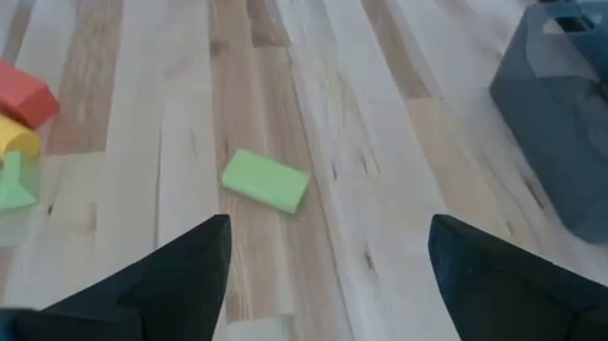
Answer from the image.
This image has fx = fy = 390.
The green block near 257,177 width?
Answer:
3.3 centimetres
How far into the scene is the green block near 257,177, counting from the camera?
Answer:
29.5 centimetres
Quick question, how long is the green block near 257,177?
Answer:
6.1 centimetres
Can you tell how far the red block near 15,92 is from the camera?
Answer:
30.4 centimetres
